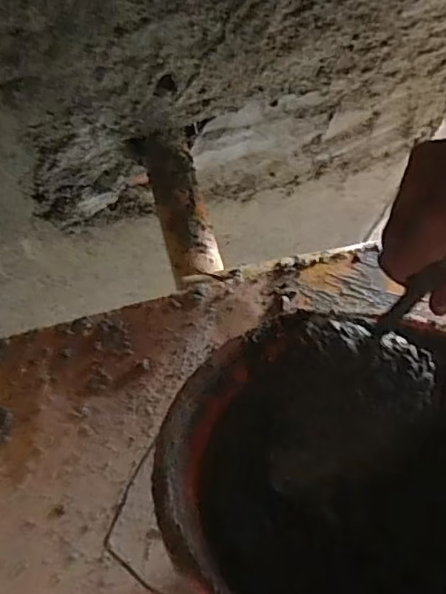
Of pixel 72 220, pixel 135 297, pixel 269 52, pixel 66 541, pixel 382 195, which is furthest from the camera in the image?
pixel 135 297

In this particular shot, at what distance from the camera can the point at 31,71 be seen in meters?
0.513

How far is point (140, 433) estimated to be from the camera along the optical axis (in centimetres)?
53.5

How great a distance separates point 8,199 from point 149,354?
313 millimetres

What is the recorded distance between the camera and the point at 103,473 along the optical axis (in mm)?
524

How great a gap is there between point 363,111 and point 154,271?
19.99 inches

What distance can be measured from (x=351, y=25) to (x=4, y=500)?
1.864 feet

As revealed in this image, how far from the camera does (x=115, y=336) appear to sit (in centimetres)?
55.8

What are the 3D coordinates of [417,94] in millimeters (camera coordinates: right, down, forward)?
(258, -273, 753)

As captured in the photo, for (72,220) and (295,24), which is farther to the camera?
(72,220)

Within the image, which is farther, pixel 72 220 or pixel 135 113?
pixel 72 220

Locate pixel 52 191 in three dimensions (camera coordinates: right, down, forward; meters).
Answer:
(-0.221, -0.138, 0.711)

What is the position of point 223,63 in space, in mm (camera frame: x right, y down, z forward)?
(0, -247, 575)

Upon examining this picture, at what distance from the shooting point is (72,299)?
3.727ft

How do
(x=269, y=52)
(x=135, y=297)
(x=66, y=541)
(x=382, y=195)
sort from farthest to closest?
(x=135, y=297)
(x=382, y=195)
(x=269, y=52)
(x=66, y=541)

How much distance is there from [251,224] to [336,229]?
19.6 centimetres

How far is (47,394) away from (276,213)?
58.7cm

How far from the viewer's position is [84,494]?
0.517 metres

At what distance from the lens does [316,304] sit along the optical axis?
57.6 cm

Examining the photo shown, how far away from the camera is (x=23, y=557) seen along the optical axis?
19.67 inches

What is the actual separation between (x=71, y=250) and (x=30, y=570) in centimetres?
51.2

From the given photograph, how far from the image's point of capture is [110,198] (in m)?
0.780

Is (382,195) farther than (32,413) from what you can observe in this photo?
Yes
